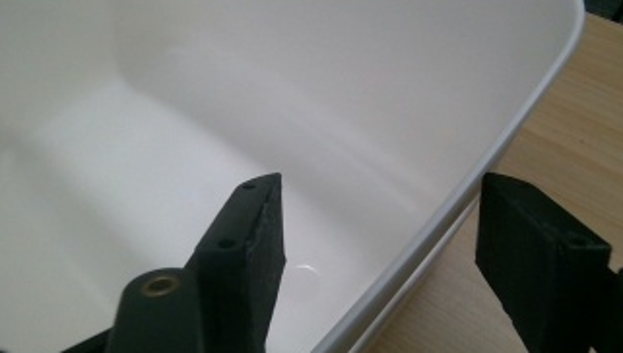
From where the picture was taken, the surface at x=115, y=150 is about 273 millimeters away.
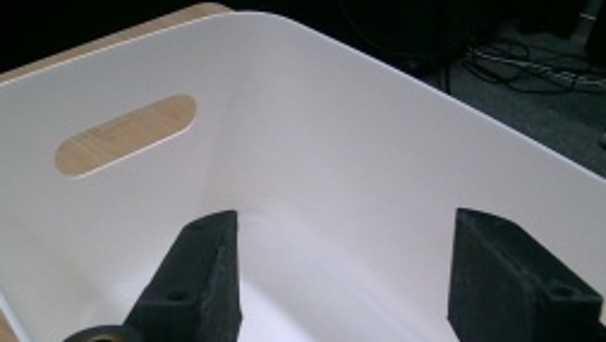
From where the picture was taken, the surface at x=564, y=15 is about 2036 millimeters away.
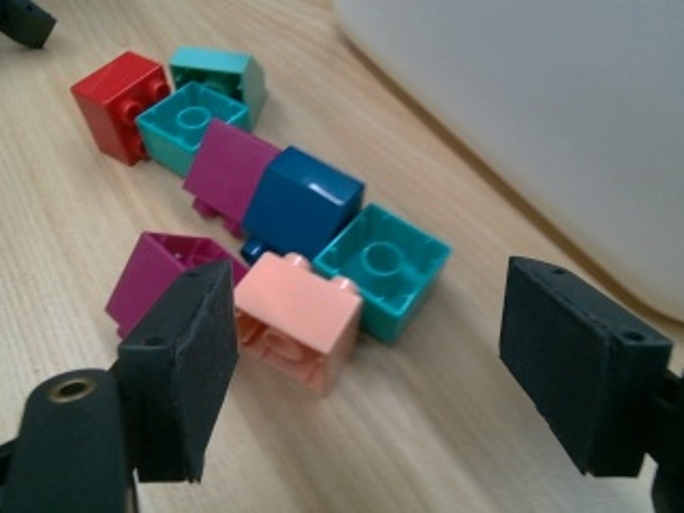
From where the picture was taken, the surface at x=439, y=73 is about 189 millimeters away.
